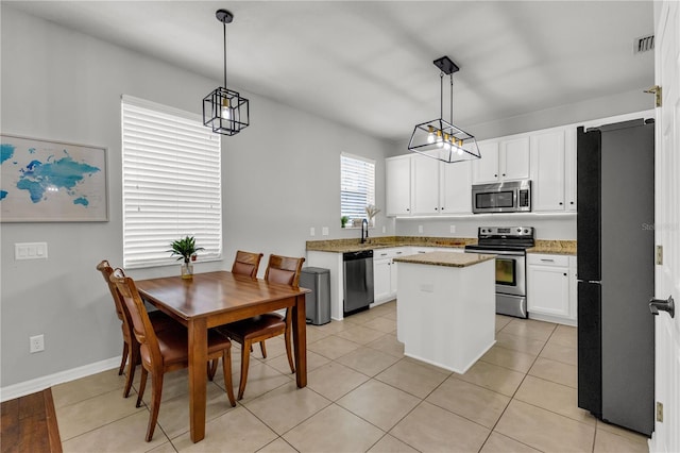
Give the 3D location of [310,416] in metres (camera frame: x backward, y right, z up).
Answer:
(-2.12, -0.19, -1.24)

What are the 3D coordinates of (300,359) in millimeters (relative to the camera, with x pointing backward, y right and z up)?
(-2465, -301, -1008)

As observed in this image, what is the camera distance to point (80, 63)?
8.80 feet

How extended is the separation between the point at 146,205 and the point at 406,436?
2.88m

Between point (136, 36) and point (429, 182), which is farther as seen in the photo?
point (429, 182)

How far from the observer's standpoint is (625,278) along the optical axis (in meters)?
1.90

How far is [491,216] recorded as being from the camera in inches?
196

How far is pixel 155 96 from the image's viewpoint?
311cm

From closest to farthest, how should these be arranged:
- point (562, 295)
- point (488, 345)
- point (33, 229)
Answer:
point (33, 229) < point (488, 345) < point (562, 295)

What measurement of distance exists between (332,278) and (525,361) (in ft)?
7.42

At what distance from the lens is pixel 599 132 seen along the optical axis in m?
1.99

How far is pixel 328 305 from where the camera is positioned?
413cm

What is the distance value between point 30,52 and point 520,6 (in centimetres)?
367

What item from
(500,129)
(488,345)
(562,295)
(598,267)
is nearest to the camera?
(598,267)

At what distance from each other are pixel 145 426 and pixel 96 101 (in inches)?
101

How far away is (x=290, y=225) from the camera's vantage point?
14.3 ft

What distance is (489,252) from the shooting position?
14.6ft

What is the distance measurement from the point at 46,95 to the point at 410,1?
113 inches

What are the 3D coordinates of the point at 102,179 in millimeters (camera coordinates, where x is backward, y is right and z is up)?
(-2779, -2025, 403)

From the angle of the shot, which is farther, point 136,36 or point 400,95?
point 400,95

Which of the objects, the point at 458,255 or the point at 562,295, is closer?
the point at 458,255

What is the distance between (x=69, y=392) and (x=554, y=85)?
546 centimetres

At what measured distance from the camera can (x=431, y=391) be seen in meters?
2.42
